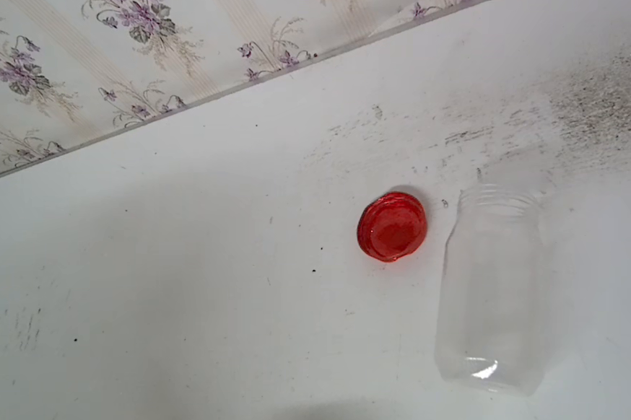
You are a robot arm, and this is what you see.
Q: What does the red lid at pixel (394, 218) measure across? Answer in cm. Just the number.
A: 6.5
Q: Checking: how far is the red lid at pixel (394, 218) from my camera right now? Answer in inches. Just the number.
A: 17.6
